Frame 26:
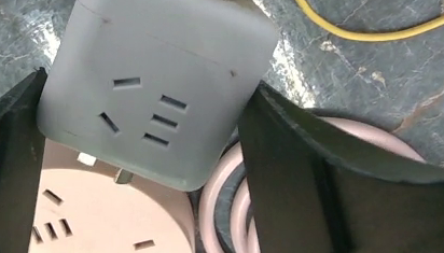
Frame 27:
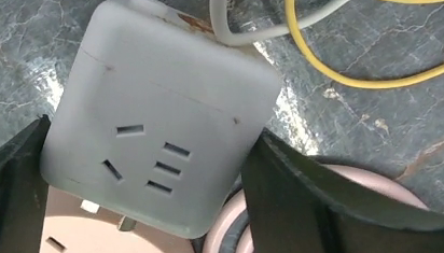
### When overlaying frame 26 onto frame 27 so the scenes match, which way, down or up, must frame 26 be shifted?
down

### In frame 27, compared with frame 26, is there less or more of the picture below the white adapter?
less

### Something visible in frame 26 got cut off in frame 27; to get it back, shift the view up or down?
down

